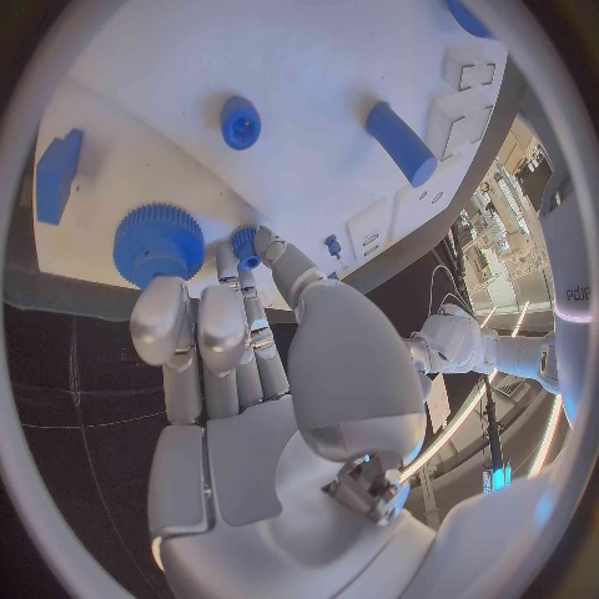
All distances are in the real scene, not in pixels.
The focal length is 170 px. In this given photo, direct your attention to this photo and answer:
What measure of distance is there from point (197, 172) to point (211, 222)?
0.034 m

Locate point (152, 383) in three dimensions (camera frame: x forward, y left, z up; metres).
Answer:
(0.454, 0.516, -0.247)

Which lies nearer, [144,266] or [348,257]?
[144,266]

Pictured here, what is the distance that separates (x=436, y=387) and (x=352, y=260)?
1148 mm

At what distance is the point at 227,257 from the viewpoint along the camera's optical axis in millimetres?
118

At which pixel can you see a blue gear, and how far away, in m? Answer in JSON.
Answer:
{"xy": [159, 243], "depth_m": 0.074}

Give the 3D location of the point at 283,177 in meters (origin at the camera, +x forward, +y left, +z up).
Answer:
(0.090, 0.006, 0.058)

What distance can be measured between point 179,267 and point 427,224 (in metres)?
0.415

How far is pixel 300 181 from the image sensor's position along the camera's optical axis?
97mm

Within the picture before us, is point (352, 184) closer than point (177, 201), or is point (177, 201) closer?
point (177, 201)

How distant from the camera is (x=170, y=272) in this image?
3.41 inches

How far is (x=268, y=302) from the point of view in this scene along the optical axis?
0.881 ft

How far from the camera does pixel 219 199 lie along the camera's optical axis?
0.293 ft

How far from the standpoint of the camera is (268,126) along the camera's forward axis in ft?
0.196

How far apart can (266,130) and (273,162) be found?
18 millimetres

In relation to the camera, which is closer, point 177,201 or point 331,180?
point 177,201

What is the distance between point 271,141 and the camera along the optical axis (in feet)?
0.222

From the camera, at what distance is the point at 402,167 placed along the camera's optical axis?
60 millimetres
